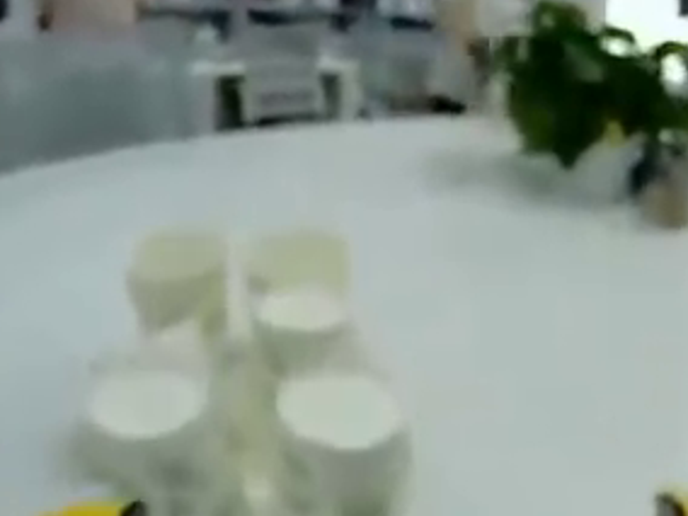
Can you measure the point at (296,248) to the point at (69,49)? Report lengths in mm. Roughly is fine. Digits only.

849

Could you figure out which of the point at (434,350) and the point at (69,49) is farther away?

point at (69,49)

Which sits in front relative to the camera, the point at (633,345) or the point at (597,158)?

point at (633,345)

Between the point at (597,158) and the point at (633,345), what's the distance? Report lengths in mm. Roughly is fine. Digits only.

416

